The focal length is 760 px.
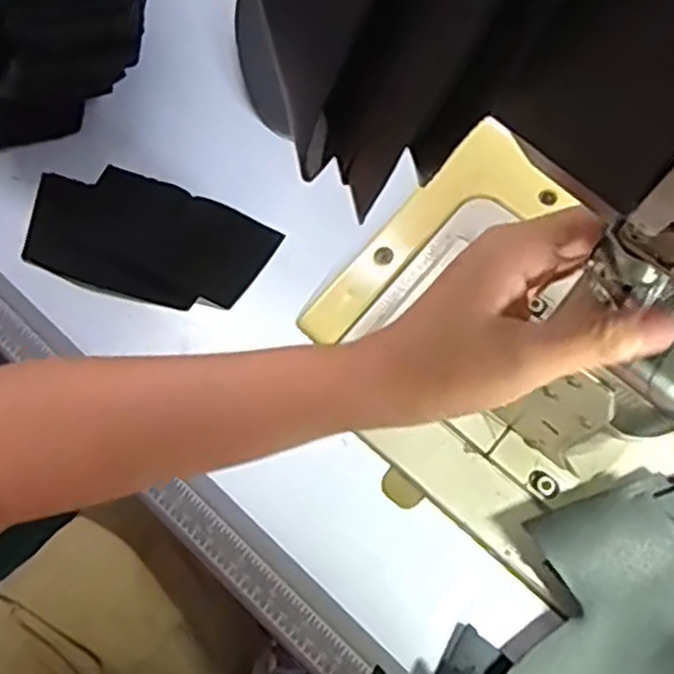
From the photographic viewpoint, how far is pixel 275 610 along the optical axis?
45.5 cm

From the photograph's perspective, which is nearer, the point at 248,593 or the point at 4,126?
the point at 248,593

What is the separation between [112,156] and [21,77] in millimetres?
86

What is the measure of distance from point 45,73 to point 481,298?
337 millimetres

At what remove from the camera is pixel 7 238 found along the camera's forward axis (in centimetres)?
50.5

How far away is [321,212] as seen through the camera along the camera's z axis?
1.729 feet

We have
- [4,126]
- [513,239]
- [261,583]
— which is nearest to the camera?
[513,239]

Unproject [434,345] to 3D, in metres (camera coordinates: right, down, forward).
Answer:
(0.036, 0.003, 0.292)

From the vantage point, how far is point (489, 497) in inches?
18.60

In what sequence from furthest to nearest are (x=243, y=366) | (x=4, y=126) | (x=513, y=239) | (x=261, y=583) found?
(x=4, y=126) > (x=261, y=583) > (x=243, y=366) > (x=513, y=239)

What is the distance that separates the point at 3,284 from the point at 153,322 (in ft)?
0.363

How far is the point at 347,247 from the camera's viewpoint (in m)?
0.518

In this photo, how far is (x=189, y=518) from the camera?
1.538 ft

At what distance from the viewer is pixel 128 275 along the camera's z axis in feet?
1.668

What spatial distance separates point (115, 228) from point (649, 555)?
0.377 meters

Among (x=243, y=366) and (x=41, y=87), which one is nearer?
(x=243, y=366)

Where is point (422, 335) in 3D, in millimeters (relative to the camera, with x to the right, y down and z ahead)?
(32, -1, 295)

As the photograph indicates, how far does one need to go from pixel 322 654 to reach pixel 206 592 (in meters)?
0.125

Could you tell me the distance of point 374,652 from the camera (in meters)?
0.445

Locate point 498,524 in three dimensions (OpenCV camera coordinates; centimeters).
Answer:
(9.2, 10.7, 46.4)

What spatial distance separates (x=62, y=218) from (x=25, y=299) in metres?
0.064

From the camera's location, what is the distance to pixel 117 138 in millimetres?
535

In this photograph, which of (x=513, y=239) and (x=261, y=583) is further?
(x=261, y=583)
